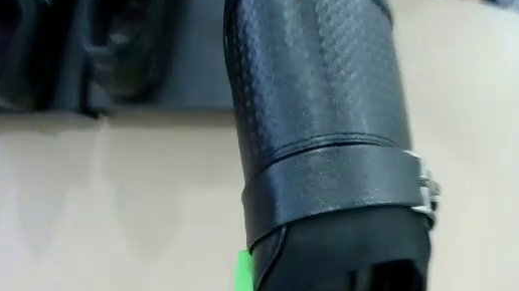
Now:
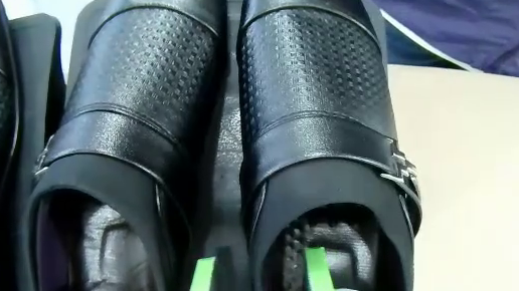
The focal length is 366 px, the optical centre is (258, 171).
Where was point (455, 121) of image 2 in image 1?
hidden
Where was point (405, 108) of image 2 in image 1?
out of view
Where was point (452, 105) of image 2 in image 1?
out of view
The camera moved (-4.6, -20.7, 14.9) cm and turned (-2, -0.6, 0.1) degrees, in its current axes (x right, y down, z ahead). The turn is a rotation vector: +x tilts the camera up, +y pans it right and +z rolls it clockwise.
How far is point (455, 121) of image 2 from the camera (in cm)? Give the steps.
Match in image 1: hidden, so can't triangulate
Depth: about 32.8 cm
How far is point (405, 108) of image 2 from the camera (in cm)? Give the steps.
Match in image 1: out of view, so can't triangulate
Depth: about 33.0 cm
